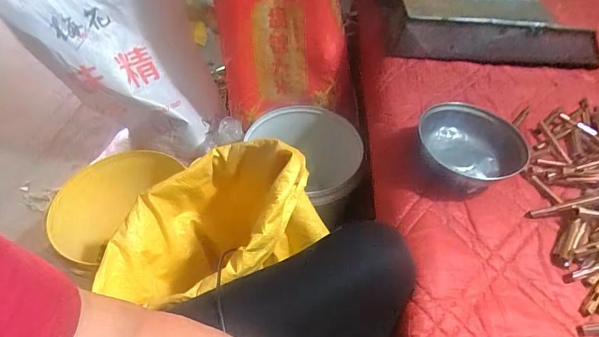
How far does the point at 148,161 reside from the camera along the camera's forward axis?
791 mm

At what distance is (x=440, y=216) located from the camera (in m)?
0.450

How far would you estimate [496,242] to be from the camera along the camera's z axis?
0.434m

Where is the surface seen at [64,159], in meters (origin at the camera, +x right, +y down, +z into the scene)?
(-0.799, -0.029, 1.202)

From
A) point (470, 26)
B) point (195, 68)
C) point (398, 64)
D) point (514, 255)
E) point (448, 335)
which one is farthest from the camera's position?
point (195, 68)

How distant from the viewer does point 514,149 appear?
0.463 meters

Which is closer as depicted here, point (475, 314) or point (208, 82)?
point (475, 314)

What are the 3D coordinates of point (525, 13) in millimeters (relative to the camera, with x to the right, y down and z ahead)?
(514, -353, 805)

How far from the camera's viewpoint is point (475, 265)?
0.414m

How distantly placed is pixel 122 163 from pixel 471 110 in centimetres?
72.7

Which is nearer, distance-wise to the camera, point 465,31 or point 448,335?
point 448,335

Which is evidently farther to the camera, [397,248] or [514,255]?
[514,255]

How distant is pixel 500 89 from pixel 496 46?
0.078 metres

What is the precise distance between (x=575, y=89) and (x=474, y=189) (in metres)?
0.359

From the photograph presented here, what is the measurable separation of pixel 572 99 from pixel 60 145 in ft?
4.996

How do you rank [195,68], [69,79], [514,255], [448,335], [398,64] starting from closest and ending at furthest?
[448,335], [514,255], [398,64], [69,79], [195,68]

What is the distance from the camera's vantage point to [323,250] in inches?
15.38

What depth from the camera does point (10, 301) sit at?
202mm

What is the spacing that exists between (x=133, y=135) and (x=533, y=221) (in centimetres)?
102.3

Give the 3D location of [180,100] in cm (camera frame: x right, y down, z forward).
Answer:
(-31.3, -18.0, 92.8)

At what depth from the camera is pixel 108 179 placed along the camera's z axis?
838 mm

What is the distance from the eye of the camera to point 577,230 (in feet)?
1.431

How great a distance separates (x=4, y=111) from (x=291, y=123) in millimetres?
1381
